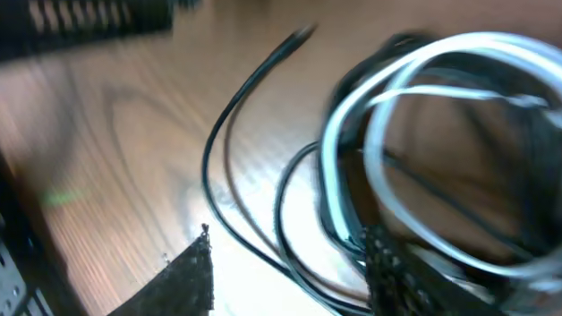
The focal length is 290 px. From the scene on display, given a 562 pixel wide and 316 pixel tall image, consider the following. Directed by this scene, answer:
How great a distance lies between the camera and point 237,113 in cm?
20.0

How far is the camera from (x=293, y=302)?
7.15 inches

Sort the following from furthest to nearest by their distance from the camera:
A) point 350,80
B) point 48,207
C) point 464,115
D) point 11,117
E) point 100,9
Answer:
point 11,117, point 48,207, point 350,80, point 464,115, point 100,9

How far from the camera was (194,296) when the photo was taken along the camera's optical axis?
85 mm

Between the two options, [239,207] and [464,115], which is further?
[239,207]

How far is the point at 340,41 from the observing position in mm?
172

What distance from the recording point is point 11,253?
26.4cm

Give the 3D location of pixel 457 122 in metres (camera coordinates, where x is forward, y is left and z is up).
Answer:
(0.148, -0.090, 0.018)

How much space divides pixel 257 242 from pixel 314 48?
5.08 inches

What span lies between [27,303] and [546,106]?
404 millimetres

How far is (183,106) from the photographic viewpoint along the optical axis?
219 millimetres

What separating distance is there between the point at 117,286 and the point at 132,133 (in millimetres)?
131

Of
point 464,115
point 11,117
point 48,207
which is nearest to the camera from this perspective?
point 464,115

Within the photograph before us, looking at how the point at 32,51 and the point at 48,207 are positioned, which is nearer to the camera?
the point at 32,51

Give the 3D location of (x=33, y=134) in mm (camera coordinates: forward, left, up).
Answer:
(298, 260, 24)

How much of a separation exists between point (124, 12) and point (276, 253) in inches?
5.97

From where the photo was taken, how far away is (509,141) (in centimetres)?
13.9

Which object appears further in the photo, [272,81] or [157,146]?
[157,146]

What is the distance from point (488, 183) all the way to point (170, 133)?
0.678 feet

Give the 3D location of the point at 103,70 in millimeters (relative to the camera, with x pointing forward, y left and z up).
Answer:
(256, 160, 79)

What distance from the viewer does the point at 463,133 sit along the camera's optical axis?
147 millimetres

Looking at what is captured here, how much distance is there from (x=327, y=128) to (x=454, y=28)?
0.270 ft

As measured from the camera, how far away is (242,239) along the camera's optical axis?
0.646 feet
